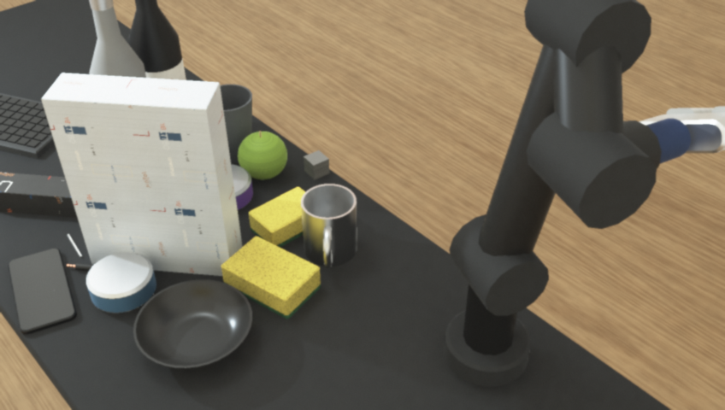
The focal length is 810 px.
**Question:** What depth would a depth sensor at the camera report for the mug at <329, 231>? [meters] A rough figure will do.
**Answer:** ~1.05 metres

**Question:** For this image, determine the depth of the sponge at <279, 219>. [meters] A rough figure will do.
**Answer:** ~1.13 metres

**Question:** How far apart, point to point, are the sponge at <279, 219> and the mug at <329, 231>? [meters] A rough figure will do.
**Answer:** ~0.11 metres

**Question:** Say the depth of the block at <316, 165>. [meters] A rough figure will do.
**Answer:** ~1.25 metres

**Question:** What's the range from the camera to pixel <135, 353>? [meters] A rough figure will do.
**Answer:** ~1.00 metres

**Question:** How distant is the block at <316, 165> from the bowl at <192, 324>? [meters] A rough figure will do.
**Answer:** ~0.34 metres

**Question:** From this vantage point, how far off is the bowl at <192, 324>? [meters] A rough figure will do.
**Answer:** ~1.03 metres

